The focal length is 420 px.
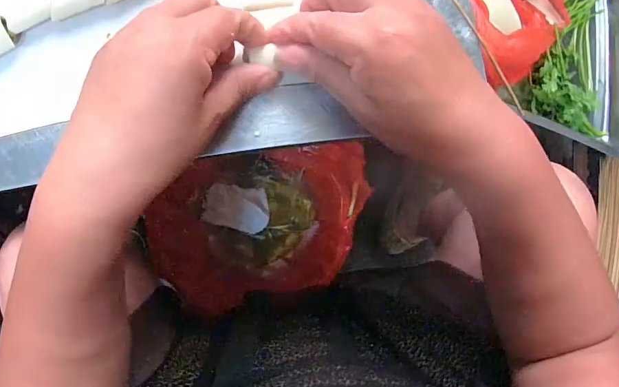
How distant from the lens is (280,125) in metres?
0.261

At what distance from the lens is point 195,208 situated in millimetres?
525

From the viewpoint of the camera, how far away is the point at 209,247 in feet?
1.757

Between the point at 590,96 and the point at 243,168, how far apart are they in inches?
20.85

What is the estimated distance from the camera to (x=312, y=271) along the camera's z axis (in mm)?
534

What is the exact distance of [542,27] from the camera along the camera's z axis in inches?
19.47

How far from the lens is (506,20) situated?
45.9cm

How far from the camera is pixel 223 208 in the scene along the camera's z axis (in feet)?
1.754

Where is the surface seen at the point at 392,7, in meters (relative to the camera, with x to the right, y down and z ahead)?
(0.044, -0.094, 0.198)

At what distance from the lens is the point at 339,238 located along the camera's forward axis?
0.526 meters

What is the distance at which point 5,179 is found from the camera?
0.781ft

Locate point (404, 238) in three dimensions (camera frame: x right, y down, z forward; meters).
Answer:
(0.162, 0.076, 0.704)

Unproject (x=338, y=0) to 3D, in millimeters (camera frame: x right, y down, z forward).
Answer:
(17, -104, 211)
